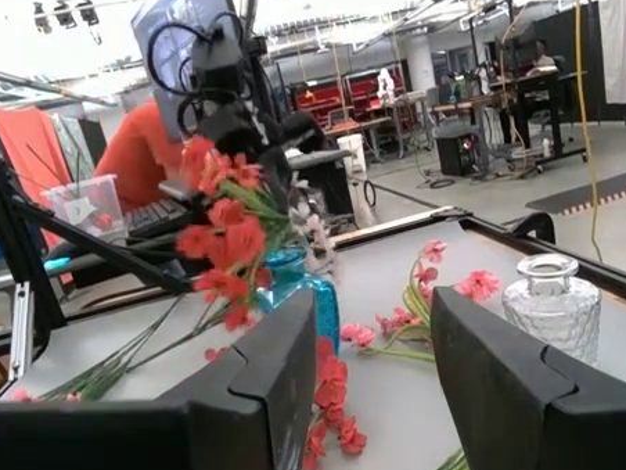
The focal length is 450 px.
[request] Give me the depth of the spot at pixel x=277, y=436. I need it in centimeters. Format: JSON
[reply] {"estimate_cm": 6.4}
[request] What is the direct line distance between the spot at pixel x=277, y=436 and the spot at pixel x=529, y=104? I need it in centimeters. Format: JSON
[reply] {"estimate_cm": 572.5}
[request] What's nearer the camera in this picture, the spot at pixel x=438, y=56 or the spot at pixel x=395, y=298? Format: JSON
[reply] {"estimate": "spot at pixel x=395, y=298"}
[request] Distance from camera: which is greater, the spot at pixel x=121, y=218 or the spot at pixel x=90, y=332? Format: JSON
[reply] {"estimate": "spot at pixel x=121, y=218"}
